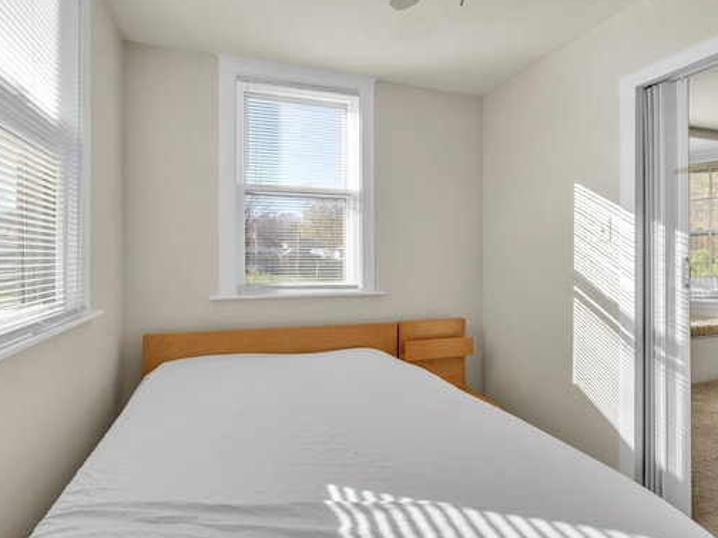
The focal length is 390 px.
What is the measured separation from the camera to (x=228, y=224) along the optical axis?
238 centimetres

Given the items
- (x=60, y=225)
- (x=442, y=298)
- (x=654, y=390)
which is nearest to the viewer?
(x=60, y=225)

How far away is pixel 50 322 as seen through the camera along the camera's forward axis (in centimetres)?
128

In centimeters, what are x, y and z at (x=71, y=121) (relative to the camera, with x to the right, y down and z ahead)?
(-111, -57, 145)

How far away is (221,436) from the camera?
1.26m

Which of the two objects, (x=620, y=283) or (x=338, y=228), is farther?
(x=338, y=228)

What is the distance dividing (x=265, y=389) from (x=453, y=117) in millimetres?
2355

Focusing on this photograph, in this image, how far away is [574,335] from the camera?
7.58 feet

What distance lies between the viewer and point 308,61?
2418 millimetres

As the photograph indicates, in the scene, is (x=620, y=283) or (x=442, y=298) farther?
(x=442, y=298)

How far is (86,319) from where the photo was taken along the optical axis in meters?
1.48

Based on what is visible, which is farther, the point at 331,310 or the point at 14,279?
the point at 331,310

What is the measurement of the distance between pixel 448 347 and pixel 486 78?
6.20ft

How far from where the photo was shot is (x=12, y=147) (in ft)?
3.47

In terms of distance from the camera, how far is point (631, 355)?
6.52 feet

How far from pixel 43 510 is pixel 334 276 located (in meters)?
1.82

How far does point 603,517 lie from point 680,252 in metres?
1.55

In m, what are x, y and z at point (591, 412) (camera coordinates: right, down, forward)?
(1.28, 0.79, 2.21)

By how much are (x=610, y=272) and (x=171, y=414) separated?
2.17 meters

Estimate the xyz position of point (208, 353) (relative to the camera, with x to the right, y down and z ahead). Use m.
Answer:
(-0.90, 0.50, 2.29)

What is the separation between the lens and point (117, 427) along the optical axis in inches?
53.0

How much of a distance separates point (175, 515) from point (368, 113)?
2456 mm

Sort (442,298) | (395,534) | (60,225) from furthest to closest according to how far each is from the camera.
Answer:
(442,298), (60,225), (395,534)
